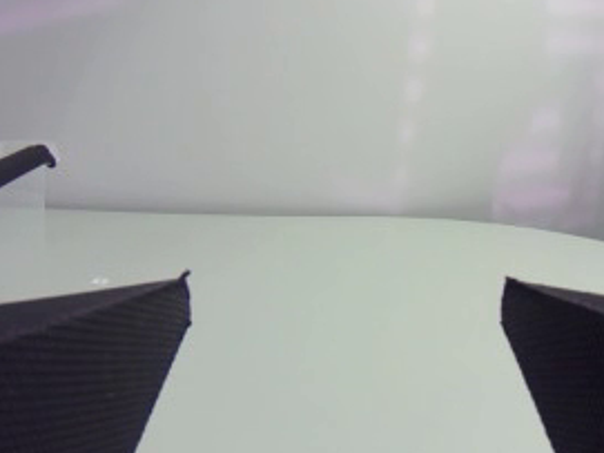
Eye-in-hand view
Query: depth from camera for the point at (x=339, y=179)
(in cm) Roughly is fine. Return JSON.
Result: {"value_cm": 81}
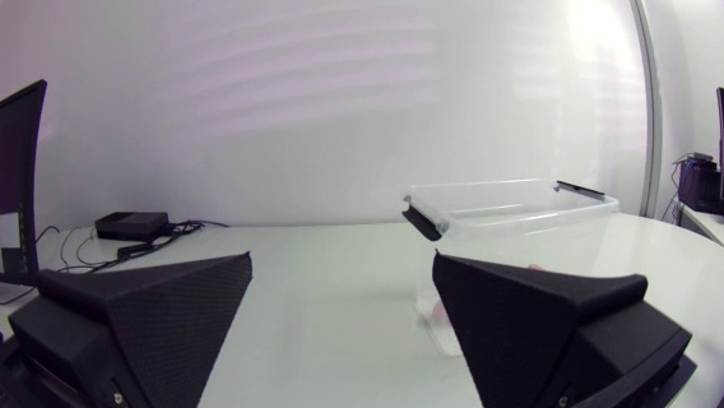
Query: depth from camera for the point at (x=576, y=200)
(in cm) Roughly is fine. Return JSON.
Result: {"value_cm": 36}
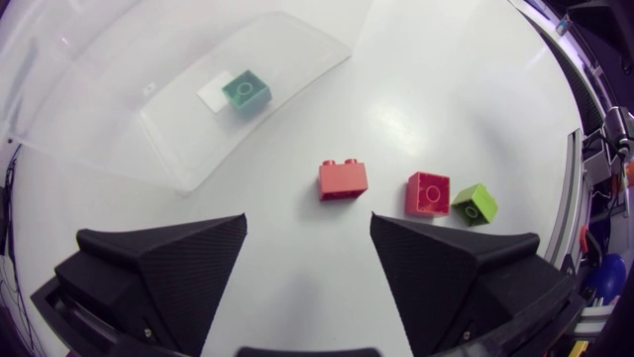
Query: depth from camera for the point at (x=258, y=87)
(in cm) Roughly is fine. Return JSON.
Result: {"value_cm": 18}
